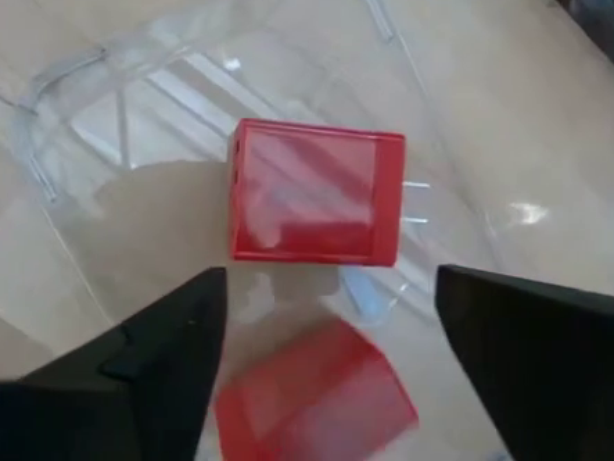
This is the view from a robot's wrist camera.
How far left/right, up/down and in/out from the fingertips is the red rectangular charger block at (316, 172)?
I'd say 0.4cm left, 1.5cm up and 4.6cm forward.
